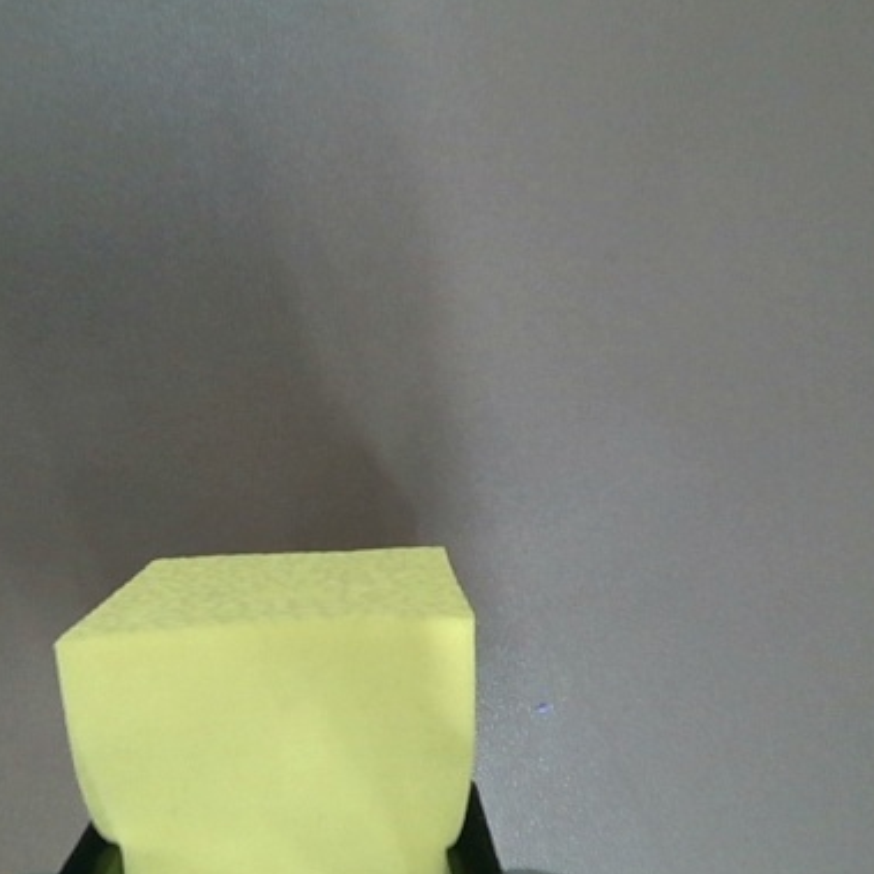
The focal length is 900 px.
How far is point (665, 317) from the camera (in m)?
0.207
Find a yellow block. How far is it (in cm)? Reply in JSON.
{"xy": [270, 704], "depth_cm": 12.4}
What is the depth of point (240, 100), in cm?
19.9
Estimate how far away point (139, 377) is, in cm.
20.3
